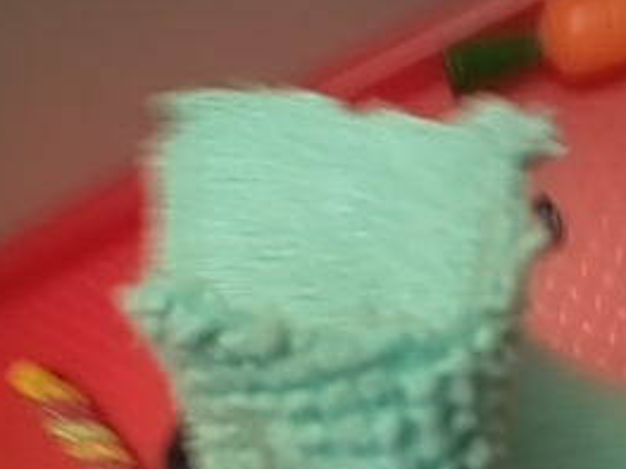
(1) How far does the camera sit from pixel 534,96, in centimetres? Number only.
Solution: 24
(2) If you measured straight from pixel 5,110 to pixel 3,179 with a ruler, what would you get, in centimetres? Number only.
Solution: 3
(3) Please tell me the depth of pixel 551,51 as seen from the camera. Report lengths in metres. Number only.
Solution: 0.23
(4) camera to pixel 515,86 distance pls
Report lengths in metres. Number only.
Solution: 0.24
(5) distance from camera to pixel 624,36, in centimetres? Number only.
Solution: 22
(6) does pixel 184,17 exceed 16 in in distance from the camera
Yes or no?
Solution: No
